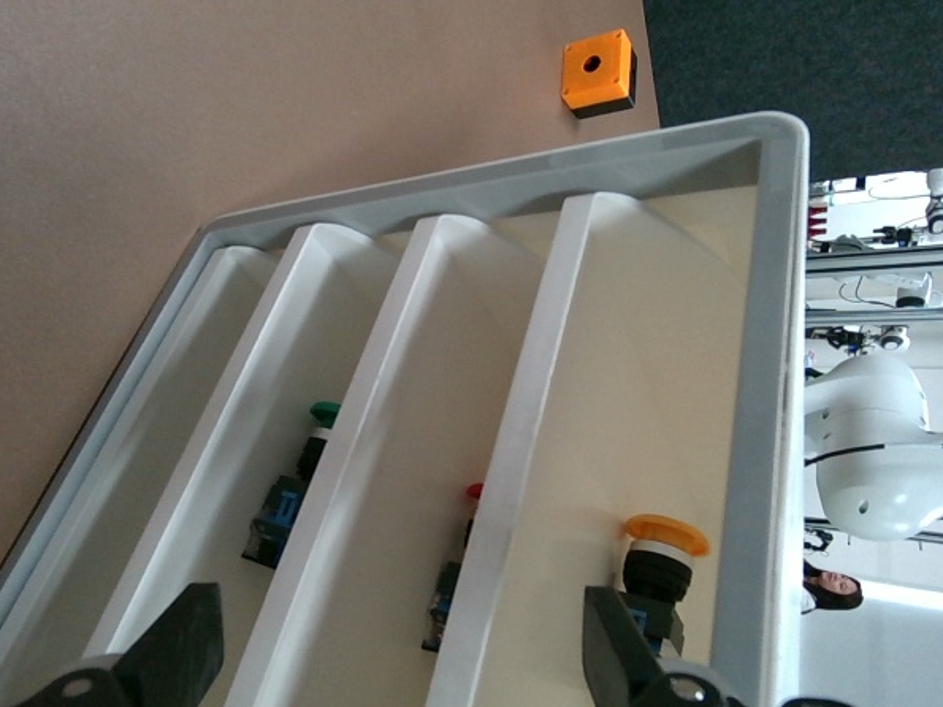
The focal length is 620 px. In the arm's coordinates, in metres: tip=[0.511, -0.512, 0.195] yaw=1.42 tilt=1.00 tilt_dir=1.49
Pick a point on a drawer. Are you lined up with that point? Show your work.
Drawer: pixel (650, 430)
Going straight down, the gripper lands at: (153, 556)
Gap right in the image ≈ 0.141 m
Gap up in the image ≈ 0.039 m
Image right, in the arm's axes = (cos(yaw), sin(yaw)) = (cos(1.42), sin(1.42)) = (0.150, 0.989)
Image up, in the arm's axes = (-sin(yaw), cos(yaw)) = (-0.989, 0.150)
Move = gap right * image right + gap up * image up = 0.141 * (0.150, 0.989) + 0.039 * (-0.989, 0.150) = (-0.017, 0.145) m
New position = tip + move = (0.511, -0.512) + (-0.017, 0.145) = (0.494, -0.367) m
Distance to move = sqrt((-0.017)^2 + 0.145^2) = 0.146 m
Lined up (within 0.02 m)? 0.146 >= 0.02, so no
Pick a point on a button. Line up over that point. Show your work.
Button: pixel (661, 558)
Going straight down, the gripper lands at: (153, 556)
Gap right in the image ≈ 0.148 m
Gap up in the image ≈ -0.019 m
Image right, in the arm's axes = (cos(yaw), sin(yaw)) = (cos(1.42), sin(1.42)) = (0.150, 0.989)
Image up, in the arm's axes = (-sin(yaw), cos(yaw)) = (-0.989, 0.150)
Move = gap right * image right + gap up * image up = 0.148 * (0.150, 0.989) + (-0.019) * (-0.989, 0.150) = (0.041, 0.144) m
New position = tip + move = (0.511, -0.512) + (0.041, 0.144) = (0.552, -0.368) m
Distance to move = sqrt(0.041^2 + 0.144^2) = 0.150 m
Lined up before moving (within 0.02 m)? 0.150 >= 0.02, so no
